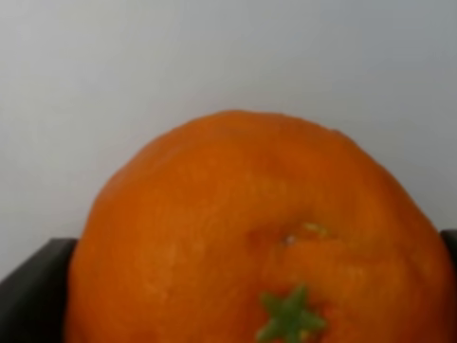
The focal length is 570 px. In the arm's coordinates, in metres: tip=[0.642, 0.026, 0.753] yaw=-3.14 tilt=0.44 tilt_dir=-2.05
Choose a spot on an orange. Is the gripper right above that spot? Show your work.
Orange: at (260, 229)
Going straight down, the gripper lands at: (261, 266)
Offset right in the image ~ -0.006 m
Offset up in the image ~ 0.013 m
Image right, in the arm's axes = (cos(yaw), sin(yaw)) = (cos(-3.14), sin(-3.14)) = (-1.000, -0.002)
Image up, in the arm's axes = (-sin(yaw), cos(yaw)) = (0.002, -1.000)
Move = offset right * image right + offset up * image up = -0.006 * (-1.000, -0.002) + 0.013 * (0.002, -1.000) = (0.006, -0.013) m
New position = tip + move = (0.642, 0.026) + (0.006, -0.013) = (0.648, 0.013) m
Length of the move = sqrt(0.006**2 + (-0.013)**2) = 0.014 m
Lined up (within 0.02 m)? 0.014 < 0.02, so yes
